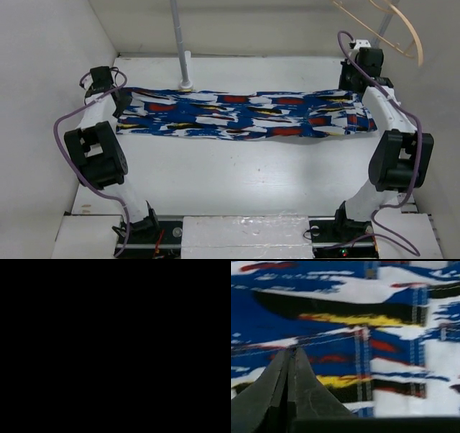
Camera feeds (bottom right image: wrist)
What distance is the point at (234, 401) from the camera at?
89 millimetres.

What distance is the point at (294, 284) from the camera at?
277 millimetres.

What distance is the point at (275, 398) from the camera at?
91 millimetres.

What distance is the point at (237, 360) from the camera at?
282 millimetres.

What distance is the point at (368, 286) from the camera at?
274 millimetres.

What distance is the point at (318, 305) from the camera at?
278 millimetres.

